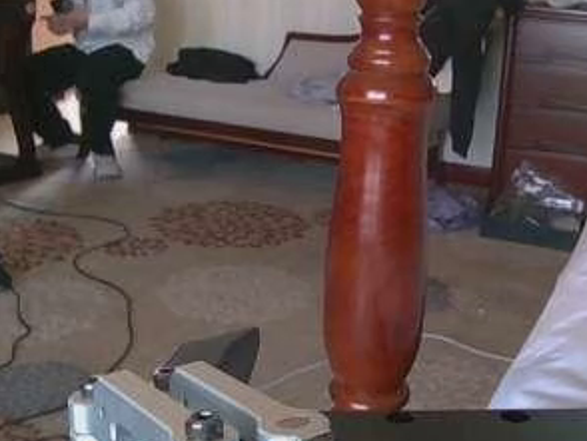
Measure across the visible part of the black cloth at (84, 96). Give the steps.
Real size ≈ 42.4 cm
Endpoints: (84, 52), (84, 146)
Size in the image = 146 - 52 = 94 px
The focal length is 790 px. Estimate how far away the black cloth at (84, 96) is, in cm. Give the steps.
Distance = focal length * real size / size in the image = 790 * 42.4 / 94 = 356.3 cm
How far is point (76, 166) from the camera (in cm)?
358.0
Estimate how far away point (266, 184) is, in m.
3.530
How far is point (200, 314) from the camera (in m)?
2.162
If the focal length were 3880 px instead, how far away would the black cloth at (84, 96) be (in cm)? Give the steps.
Distance = focal length * real size / size in the image = 3880 * 42.4 / 94 = 1750.1 cm
